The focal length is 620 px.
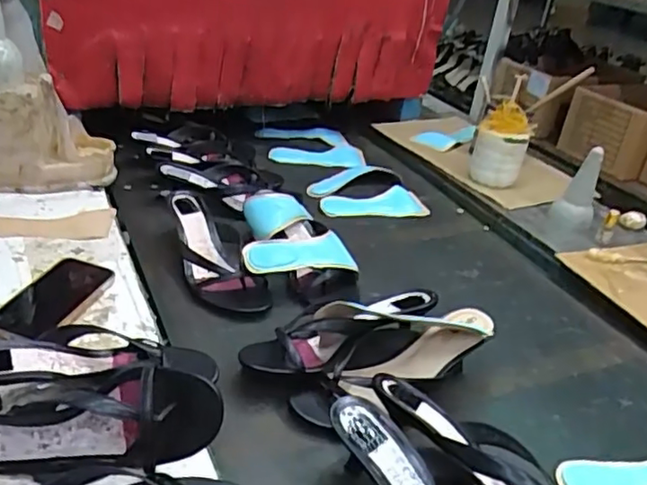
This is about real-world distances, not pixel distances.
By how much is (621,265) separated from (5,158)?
97.5cm

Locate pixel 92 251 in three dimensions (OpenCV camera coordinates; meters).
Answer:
(-0.320, 0.013, 0.831)

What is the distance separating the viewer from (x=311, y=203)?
3.683ft

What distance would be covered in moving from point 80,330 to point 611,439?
58.1 centimetres

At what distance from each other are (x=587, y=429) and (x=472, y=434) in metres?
0.16

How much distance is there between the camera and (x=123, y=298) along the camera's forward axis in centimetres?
75.1

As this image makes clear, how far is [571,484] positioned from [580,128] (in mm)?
2066

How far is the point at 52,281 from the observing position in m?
1.23

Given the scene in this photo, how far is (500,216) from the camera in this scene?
1.12 meters

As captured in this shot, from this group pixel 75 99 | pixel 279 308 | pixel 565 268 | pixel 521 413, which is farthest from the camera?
pixel 75 99

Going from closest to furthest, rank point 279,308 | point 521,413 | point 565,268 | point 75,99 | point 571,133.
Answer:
point 521,413
point 279,308
point 565,268
point 75,99
point 571,133

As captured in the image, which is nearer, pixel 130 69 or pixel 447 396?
pixel 447 396

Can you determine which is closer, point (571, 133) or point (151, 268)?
point (151, 268)

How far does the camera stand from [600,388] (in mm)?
777

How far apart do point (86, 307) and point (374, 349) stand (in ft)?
1.17

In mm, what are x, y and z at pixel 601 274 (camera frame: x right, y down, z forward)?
(419, 49, 981)

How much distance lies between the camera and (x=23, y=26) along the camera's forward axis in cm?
96.5

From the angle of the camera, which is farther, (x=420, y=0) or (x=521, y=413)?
(x=420, y=0)

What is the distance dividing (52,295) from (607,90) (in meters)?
2.22

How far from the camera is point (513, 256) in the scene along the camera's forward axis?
41.01 inches

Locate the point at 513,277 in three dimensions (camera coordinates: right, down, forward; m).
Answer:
(0.294, 0.056, 0.995)

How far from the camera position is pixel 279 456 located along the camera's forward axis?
24.11 inches

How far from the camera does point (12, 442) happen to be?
51.6 cm
